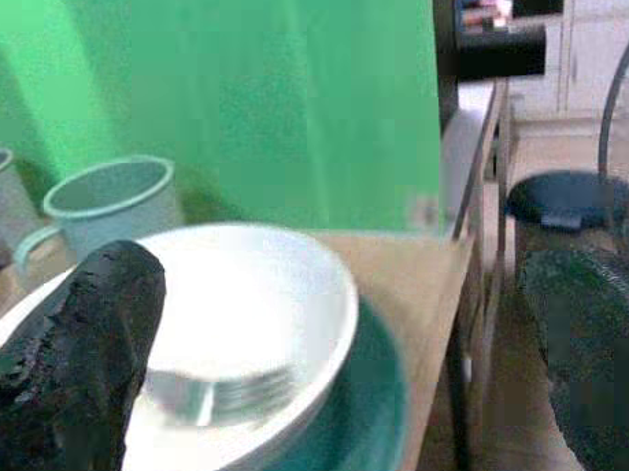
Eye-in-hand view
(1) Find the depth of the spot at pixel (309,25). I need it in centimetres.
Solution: Depth: 33.0 cm.
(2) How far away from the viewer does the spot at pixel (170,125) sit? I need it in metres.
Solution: The spot at pixel (170,125) sits about 0.405 m away.
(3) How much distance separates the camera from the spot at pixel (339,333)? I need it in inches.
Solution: Somewhere near 8.2 in.
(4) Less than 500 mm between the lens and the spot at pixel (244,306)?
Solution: yes
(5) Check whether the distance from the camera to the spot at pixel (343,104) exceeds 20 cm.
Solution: yes
